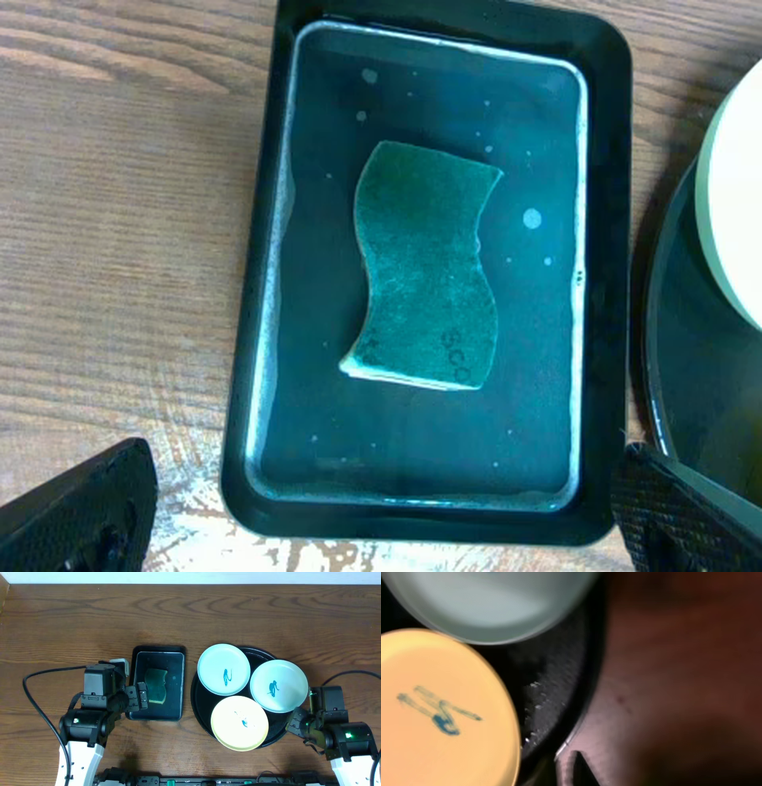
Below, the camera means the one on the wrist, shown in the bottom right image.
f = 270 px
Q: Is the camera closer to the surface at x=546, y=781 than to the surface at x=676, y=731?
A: yes
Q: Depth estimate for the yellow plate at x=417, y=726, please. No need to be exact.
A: 239 millimeters
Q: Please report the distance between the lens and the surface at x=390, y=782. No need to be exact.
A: 250 millimeters
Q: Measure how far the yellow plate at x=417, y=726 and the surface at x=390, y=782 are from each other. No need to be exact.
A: 66 millimeters
